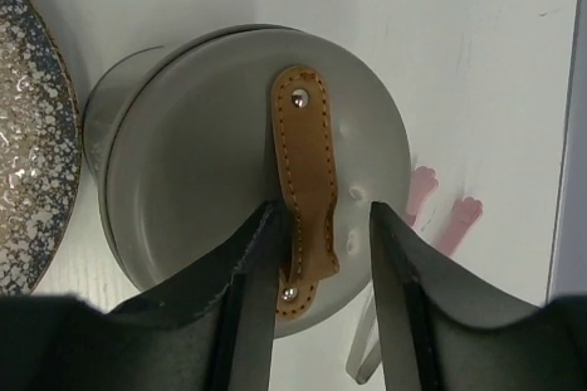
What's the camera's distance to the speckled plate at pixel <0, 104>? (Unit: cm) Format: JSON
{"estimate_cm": 25.2}
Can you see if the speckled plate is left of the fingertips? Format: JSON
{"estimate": true}
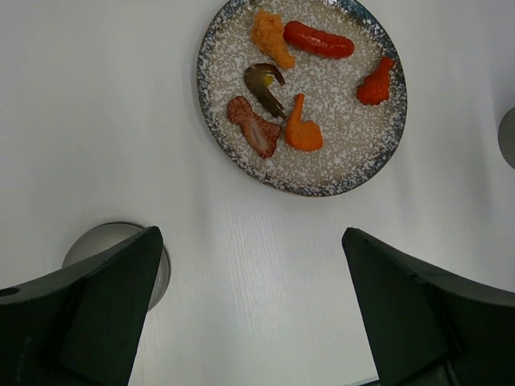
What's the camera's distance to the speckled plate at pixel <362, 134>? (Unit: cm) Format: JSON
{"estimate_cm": 41.0}
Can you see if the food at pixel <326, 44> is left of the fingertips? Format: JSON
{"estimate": false}
